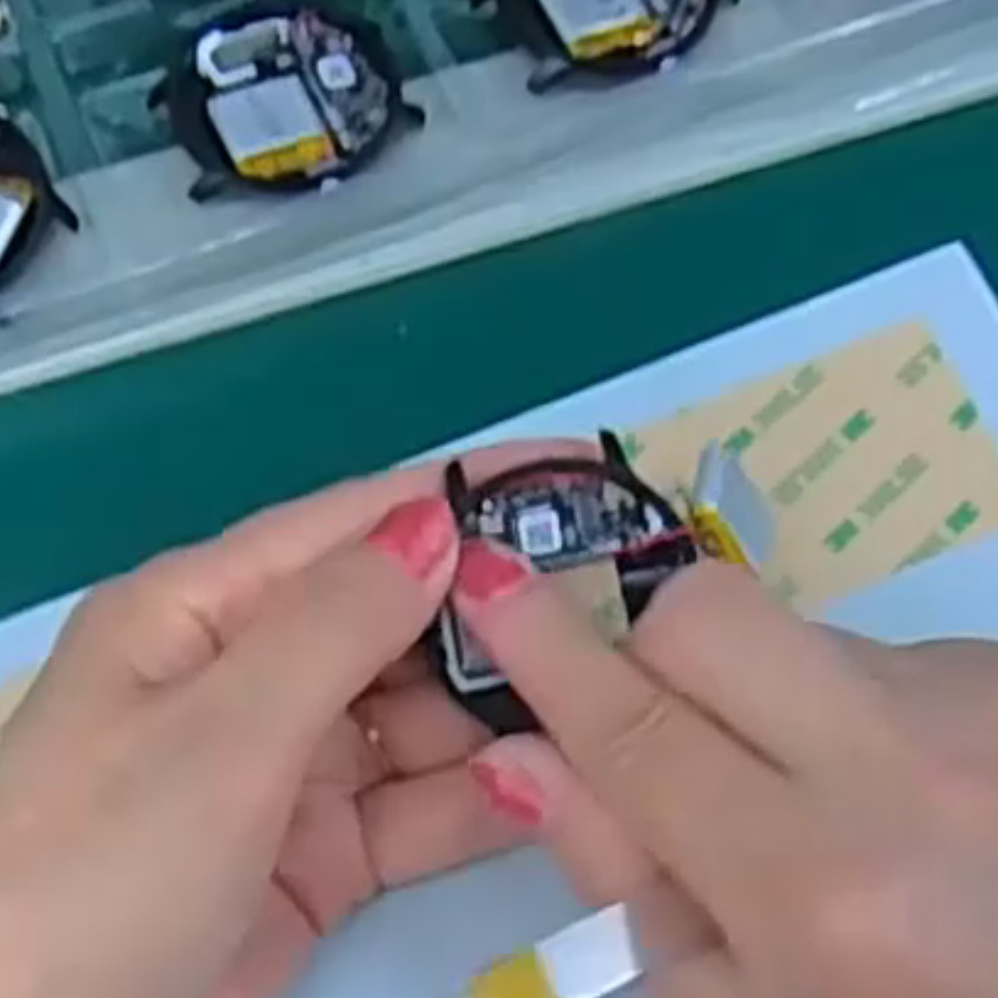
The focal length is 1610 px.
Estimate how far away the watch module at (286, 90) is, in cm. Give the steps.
Opposite edges: (151, 108), (422, 108)
Actual size ≈ 5.3 cm
Size in pixels = 422 − 151 = 271 px
Distance from the camera = focal length × actual size ÷ size in pixels = 1610 × 5.3 ÷ 271 = 31.5 cm
